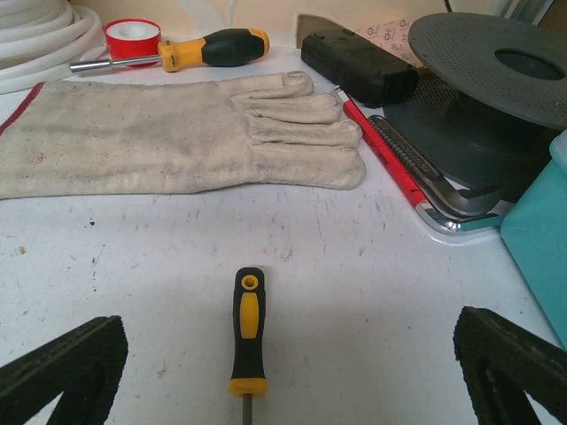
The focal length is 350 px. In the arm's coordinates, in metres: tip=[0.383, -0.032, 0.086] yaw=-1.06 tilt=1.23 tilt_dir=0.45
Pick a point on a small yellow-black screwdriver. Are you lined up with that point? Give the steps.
Small yellow-black screwdriver: pixel (247, 332)
Where the gripper would land if it went straight down: (261, 399)
Offset right in the picture ≈ -0.008 m
Offset up in the picture ≈ 0.026 m
Picture right, in the arm's axes = (cos(yaw), sin(yaw)) = (cos(-1.06), sin(-1.06)) = (0.489, -0.872)
Picture up, in the arm's axes = (-sin(yaw), cos(yaw)) = (0.872, 0.489)
Move = offset right * picture right + offset up * picture up = -0.008 * (0.489, -0.872) + 0.026 * (0.872, 0.489) = (0.019, 0.020) m
Goal = tip + move = (0.383, -0.032) + (0.019, 0.020) = (0.402, -0.012) m
Length of the move = sqrt(0.019^2 + 0.020^2) = 0.028 m
Lined up (within 0.02 m)? 0.028 >= 0.02, so no
